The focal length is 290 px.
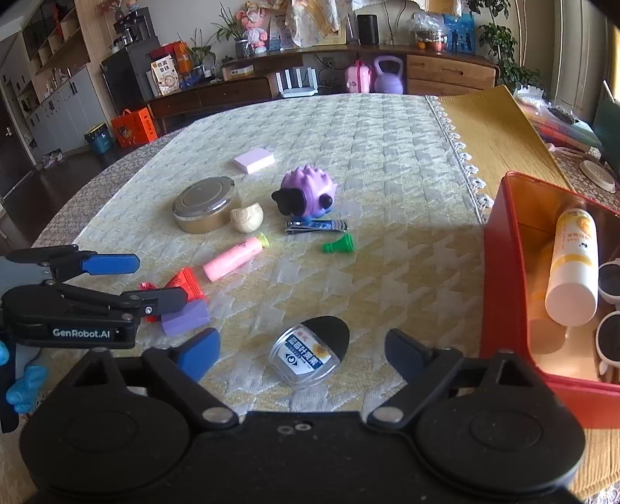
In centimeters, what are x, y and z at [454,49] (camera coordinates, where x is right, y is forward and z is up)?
(90.5, 120.5, 130.1)

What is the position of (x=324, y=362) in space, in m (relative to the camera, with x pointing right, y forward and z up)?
(0.012, 0.164, -0.058)

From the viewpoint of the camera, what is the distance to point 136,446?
0.041m

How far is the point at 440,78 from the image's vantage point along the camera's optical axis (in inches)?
46.27

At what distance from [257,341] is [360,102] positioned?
507mm

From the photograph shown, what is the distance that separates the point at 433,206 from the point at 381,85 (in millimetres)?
1483

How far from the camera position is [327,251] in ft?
0.786

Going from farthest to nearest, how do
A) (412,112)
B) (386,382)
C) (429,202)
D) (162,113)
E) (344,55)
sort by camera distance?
(162,113) → (344,55) → (412,112) → (429,202) → (386,382)

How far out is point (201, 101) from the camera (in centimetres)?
177.6

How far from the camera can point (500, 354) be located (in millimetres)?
75

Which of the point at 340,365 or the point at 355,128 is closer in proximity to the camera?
the point at 340,365

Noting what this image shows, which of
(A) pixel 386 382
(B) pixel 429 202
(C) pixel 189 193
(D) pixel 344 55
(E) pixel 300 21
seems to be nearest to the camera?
(A) pixel 386 382

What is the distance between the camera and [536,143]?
0.328 meters

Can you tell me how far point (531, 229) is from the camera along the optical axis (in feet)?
0.701

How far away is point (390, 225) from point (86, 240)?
15.64 inches

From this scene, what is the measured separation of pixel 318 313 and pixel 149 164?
1.467ft

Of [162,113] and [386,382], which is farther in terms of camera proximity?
[162,113]

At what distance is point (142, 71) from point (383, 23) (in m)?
1.888

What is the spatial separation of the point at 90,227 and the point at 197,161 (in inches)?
7.90

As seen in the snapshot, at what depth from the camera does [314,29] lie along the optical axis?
1370 millimetres

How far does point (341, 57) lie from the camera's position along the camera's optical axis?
1.545 meters

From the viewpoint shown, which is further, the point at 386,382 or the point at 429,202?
the point at 429,202

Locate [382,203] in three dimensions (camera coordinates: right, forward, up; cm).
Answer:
(7.7, 27.8, 6.2)
